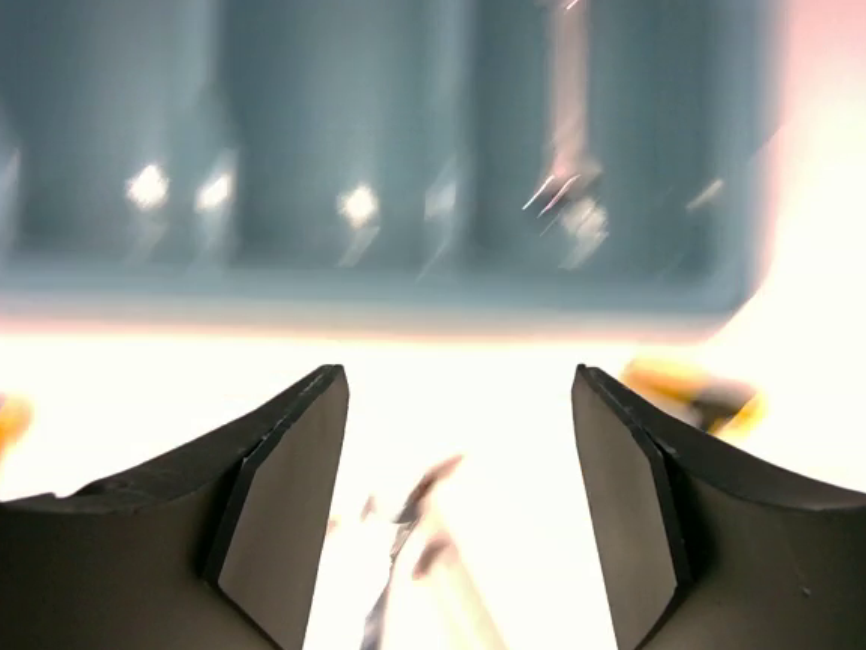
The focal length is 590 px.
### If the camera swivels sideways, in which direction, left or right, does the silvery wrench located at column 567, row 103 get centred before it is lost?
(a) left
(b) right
(b) right

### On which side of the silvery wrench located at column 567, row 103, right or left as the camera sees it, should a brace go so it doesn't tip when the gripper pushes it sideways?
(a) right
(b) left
(a) right

